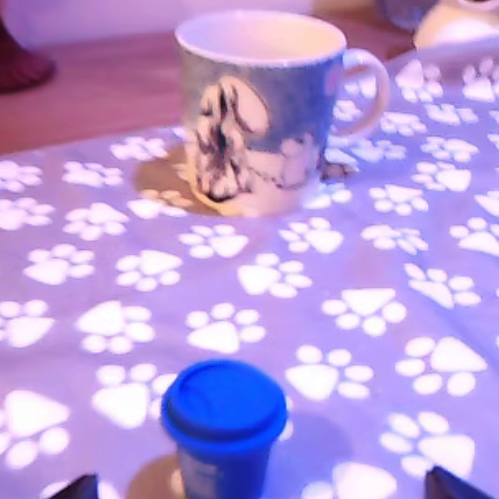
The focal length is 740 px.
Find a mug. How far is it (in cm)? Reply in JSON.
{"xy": [262, 71], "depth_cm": 33.1}
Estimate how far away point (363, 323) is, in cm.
30.5
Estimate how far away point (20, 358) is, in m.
0.28
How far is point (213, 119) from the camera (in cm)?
35.3
